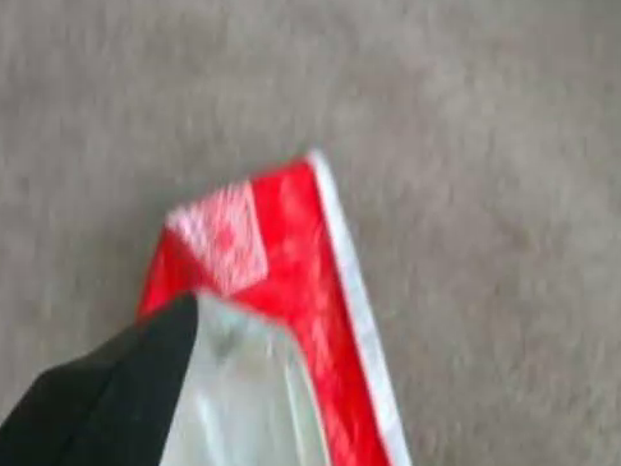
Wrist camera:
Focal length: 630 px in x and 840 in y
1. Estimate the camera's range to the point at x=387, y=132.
0.258 m
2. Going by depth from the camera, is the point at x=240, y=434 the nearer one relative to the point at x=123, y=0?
yes
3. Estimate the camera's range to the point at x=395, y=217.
0.252 m
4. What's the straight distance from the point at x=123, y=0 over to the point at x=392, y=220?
0.116 m
